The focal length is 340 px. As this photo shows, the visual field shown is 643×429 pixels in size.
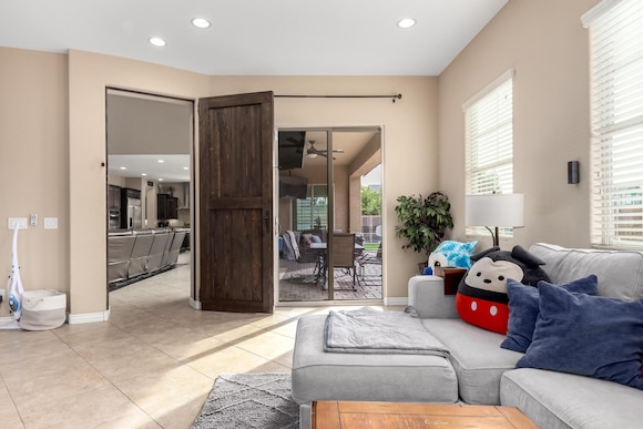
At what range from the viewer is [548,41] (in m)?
2.59

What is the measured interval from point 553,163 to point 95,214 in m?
4.36

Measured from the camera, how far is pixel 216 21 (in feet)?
10.6

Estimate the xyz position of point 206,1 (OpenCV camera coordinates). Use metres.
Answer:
(-0.98, -1.82, 2.94)

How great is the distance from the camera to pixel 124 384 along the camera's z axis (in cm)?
227

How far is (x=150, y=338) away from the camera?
10.4 ft

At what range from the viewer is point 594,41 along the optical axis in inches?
87.5

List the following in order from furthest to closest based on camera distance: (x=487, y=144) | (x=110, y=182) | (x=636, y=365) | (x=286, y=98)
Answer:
(x=110, y=182) → (x=286, y=98) → (x=487, y=144) → (x=636, y=365)

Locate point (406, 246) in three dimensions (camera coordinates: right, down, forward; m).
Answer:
(1.09, 0.42, 4.44)

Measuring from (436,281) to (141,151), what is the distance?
23.2 ft

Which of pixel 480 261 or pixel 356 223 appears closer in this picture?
pixel 480 261

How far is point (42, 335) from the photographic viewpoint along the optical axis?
3.25m

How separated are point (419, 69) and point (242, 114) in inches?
89.2

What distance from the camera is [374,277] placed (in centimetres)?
484

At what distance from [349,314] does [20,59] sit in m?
4.41

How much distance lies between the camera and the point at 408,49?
3858mm

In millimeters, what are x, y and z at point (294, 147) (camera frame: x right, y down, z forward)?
(-368, -886, 4597)

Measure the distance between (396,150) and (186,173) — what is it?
8.74 meters

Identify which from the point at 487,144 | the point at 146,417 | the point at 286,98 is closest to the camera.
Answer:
the point at 146,417

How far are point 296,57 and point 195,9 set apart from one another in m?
1.24

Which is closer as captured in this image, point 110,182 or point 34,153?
point 34,153

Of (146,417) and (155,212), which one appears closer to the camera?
(146,417)

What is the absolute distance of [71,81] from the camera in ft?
12.0
